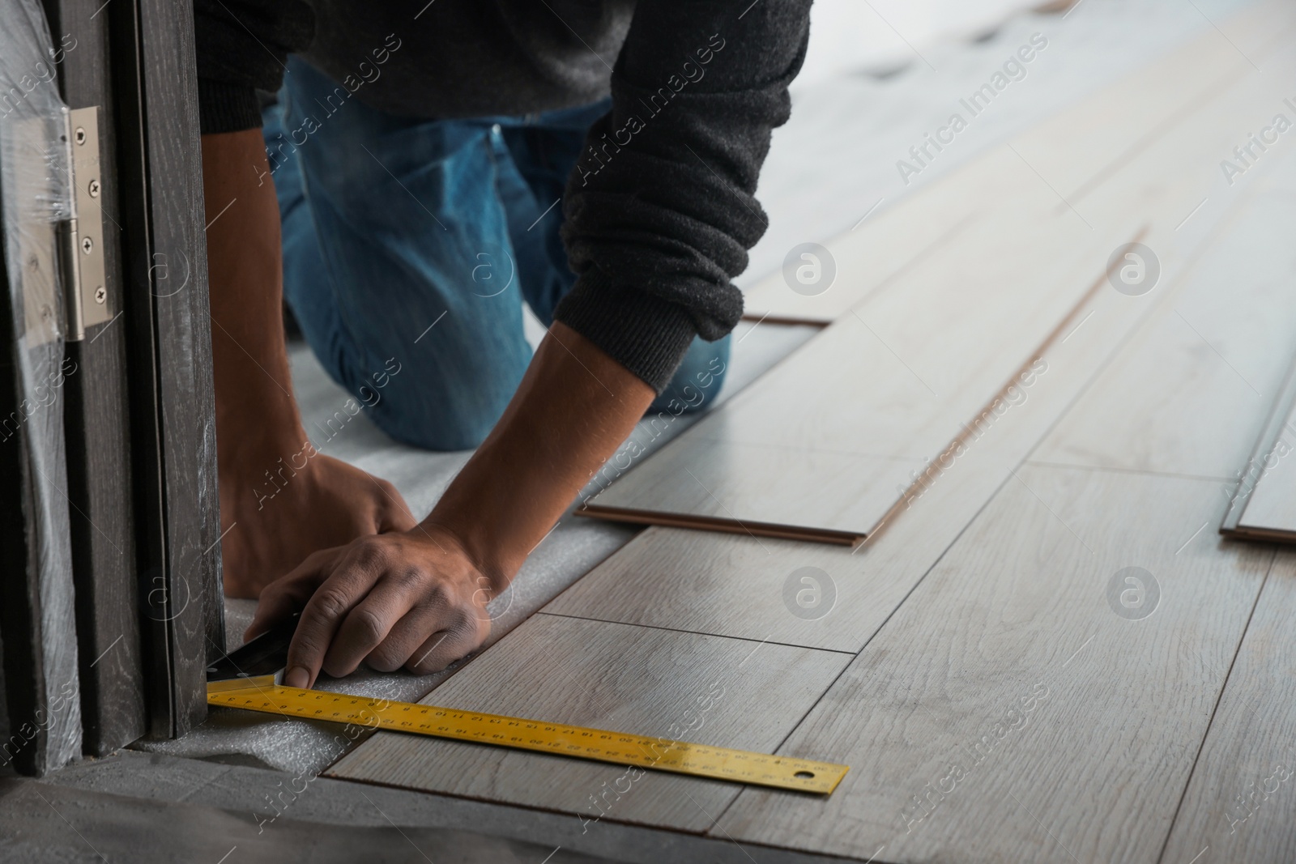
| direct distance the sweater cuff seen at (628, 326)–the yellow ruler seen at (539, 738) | 23.2 centimeters. |
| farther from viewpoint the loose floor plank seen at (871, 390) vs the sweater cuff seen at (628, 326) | The loose floor plank. |
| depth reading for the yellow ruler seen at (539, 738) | 93.4 centimeters. |
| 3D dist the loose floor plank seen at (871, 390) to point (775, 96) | 43.8 centimeters. |
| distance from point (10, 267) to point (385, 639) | 27.1 centimeters. |
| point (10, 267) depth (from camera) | 84.9 centimeters. |
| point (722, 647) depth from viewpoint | 103.0 centimeters. |
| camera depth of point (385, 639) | 98.9 centimeters. |
